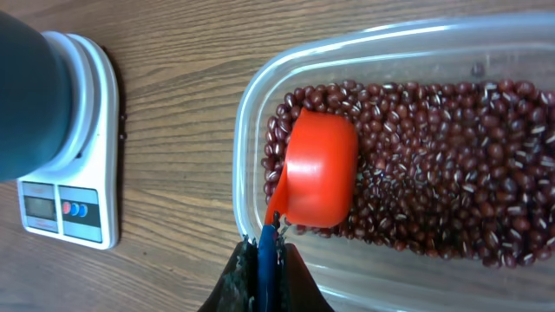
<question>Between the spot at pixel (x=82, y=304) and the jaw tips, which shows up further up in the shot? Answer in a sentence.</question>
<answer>In the shot, the jaw tips appear further up.</answer>
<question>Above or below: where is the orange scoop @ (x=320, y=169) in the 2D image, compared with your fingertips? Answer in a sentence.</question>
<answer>In the 2D image, the orange scoop @ (x=320, y=169) is above the fingertips.</answer>
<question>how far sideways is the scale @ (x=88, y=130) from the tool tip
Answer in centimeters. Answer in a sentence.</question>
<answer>The TCP must translate sideways to align with the scale @ (x=88, y=130), by 18 cm to the left.</answer>
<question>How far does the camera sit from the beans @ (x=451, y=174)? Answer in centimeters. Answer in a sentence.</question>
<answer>The distance from the camera to the beans @ (x=451, y=174) is 14 cm.</answer>
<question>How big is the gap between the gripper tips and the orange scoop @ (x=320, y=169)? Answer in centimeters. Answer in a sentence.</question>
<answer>From the end effector fingertips to the orange scoop @ (x=320, y=169) it is 6 cm.</answer>
